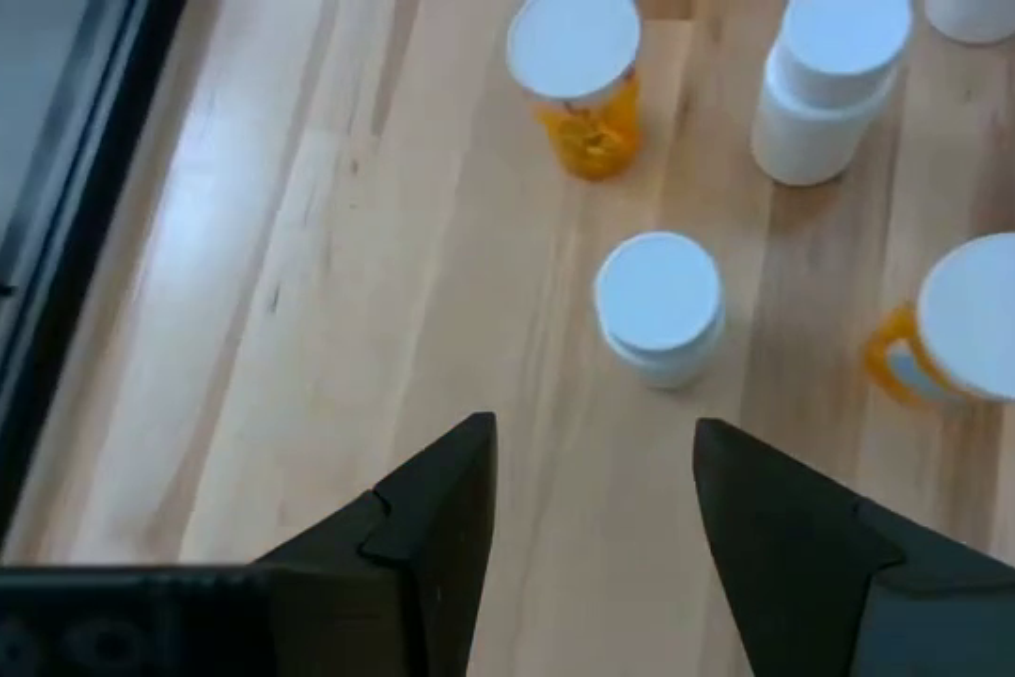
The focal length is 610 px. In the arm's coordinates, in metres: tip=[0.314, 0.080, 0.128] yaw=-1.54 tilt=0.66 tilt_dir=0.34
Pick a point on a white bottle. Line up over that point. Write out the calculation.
White bottle: at (843, 38)
Going straight down, the gripper lands at: (658, 485)
Gap right in the image ~ 0.066 m
Gap up in the image ~ 0.123 m
Image right, in the arm's axes = (cos(yaw), sin(yaw)) = (cos(-1.54), sin(-1.54)) = (0.031, -1.000)
Image up, in the arm's axes = (-sin(yaw), cos(yaw)) = (1.000, 0.031)
Move = gap right * image right + gap up * image up = 0.066 * (0.031, -1.000) + 0.123 * (1.000, 0.031) = (0.125, -0.062) m
Goal = tip + move = (0.314, 0.080) + (0.125, -0.062) = (0.439, 0.018) m
Distance to move = sqrt(0.125**2 + (-0.062)**2) = 0.140 m
Lined up before moving (within 0.02 m)? 0.140 >= 0.02, so no
